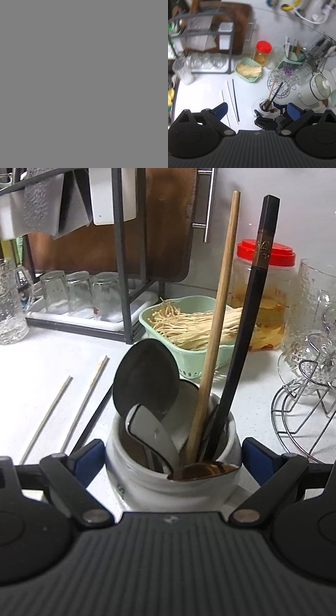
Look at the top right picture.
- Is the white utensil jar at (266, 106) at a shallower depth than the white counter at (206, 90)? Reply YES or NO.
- YES
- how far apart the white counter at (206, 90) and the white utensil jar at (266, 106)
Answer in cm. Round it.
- I'd say 35 cm.
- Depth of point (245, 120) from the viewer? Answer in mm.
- About 500 mm.
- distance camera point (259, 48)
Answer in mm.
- Its depth is about 530 mm.
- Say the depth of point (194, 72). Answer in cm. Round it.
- Maybe 53 cm.
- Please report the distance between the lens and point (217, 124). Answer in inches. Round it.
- I'd say 3 in.
